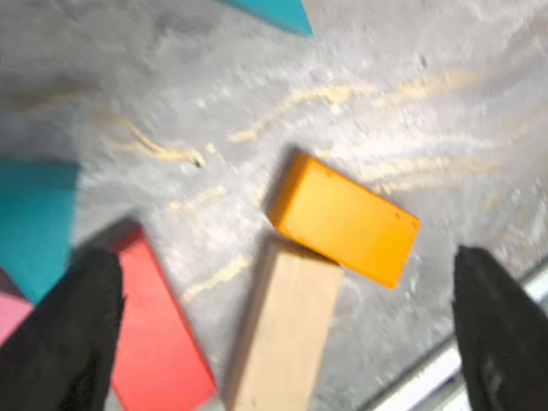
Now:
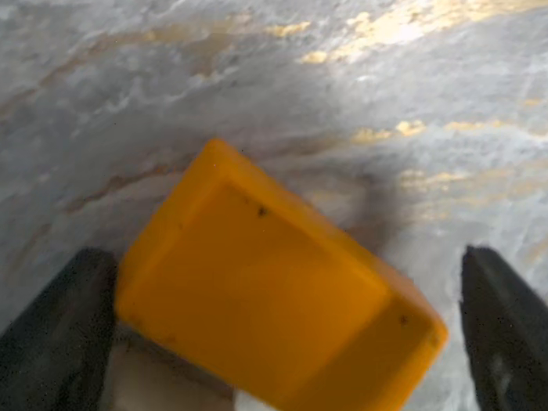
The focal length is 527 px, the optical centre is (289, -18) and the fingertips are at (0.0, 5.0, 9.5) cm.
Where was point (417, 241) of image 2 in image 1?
[429, 194]
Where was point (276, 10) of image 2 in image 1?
[365, 82]
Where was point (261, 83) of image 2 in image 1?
[359, 114]
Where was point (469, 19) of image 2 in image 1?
[446, 85]
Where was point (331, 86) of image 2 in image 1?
[388, 116]
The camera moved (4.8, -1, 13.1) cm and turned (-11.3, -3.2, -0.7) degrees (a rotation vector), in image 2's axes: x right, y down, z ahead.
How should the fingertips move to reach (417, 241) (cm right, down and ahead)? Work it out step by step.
Same point in image 1: (429, 194)
Lens distortion: small
Corrected for the turn = (429, 194) rotated by (11.3, 3.2, 0.7) degrees = (450, 85)
Parallax in y = 85 - 241 = -156 px
Pixels from centre = 85 - (-18) = 103 px
Depth = (focal length * move down - pixels from centre * move ahead) / parallax = (527 * (-1) - 103 * 13.1) / (-156) = (-527 - 1349.3) / (-156) = -1876.3 / (-156) = 12.0 cm
Right of the camera ≈ 3.0 cm
Down from the camera ≈ 5.6 cm
From the fingertips = (right, down, depth) - fingertips = (3.0, 5.6, 12.0) - (0.0, 5.0, 9.5) = (3.0, 0.6, 2.5) cm
Would closing now pinch that exact spot? no
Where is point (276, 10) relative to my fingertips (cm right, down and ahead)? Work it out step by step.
Same point in image 1: (365, 82)
Lens distortion: small
Corrected for the turn = (365, 82) rotated by (11.3, 3.2, 0.7) degrees = (393, -22)
Parallax in x = 393 - 276 = 117 px
Pixels from centre = 393 - 289 = 104 px
Depth = (focal length * move right - pixels from centre * move ahead) / parallax = (527 * 4.8 - 104 * 13.1) / 117 = (2529.6 - 1362.4) / 117 = 1167.2 / 117 = 10.0 cm
Right of the camera = (x - centre x) * depth / focal length = (276 - 289) * 10.0 / 527 = -0.2 cm
Down from the camera = (y - centre y) * depth / focal length = (10 - (-18)) * 10.0 / 527 = 0.5 cm
From the fingertips = (right, down, depth) - fingertips = (-0.2, 0.5, 10.0) - (0.0, 5.0, 9.5) = (-0.2, -4.5, 0.5) cm
Would closing now pinch that exact spot? no
